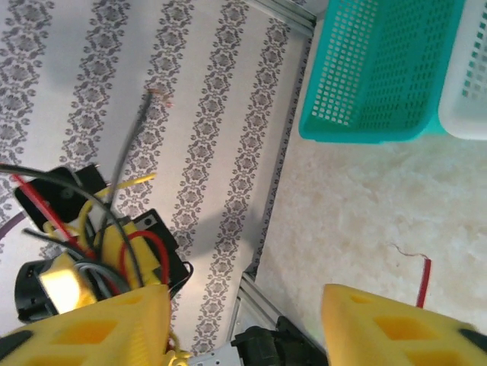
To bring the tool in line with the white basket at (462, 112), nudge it right.
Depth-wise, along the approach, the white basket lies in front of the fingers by twenty-five centimetres.
